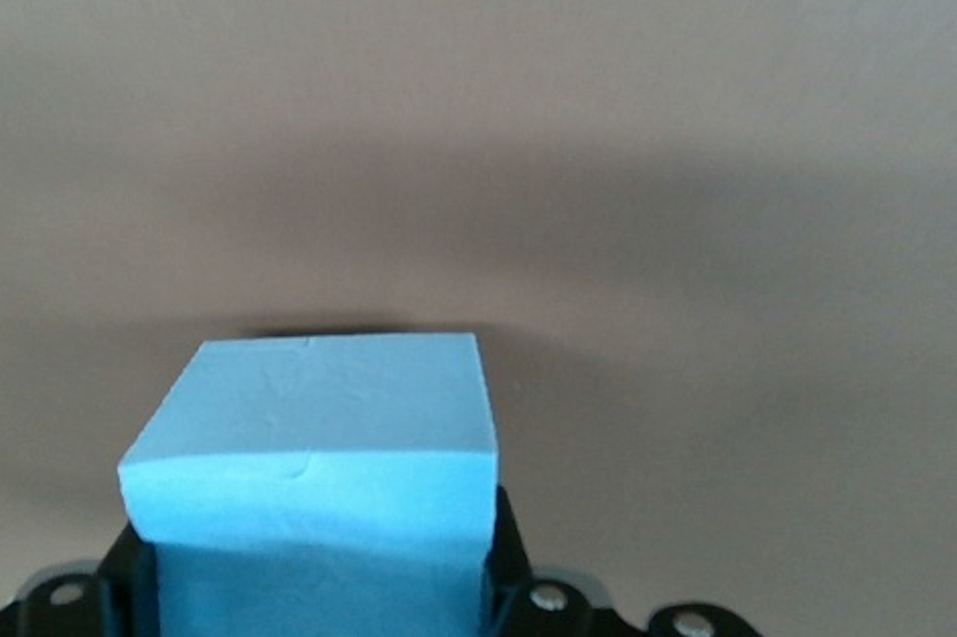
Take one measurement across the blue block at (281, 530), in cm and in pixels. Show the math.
Physical span ≈ 5.9 cm
Edge pixels: (140, 534), (490, 525)
Span in pixels = sqrt((490 - 140)^2 + (534 - 525)^2) = 350 px
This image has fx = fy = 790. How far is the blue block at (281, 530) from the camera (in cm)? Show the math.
Depth = focal length * physical span / span in pixels = 790 * 5.9 / 350 = 13.3 cm
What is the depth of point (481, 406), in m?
0.143
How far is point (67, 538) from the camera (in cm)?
21.6
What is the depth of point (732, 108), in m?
0.185
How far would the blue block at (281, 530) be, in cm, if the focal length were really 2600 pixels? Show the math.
Depth = focal length * physical span / span in pixels = 2600 * 5.9 / 350 = 43.8 cm
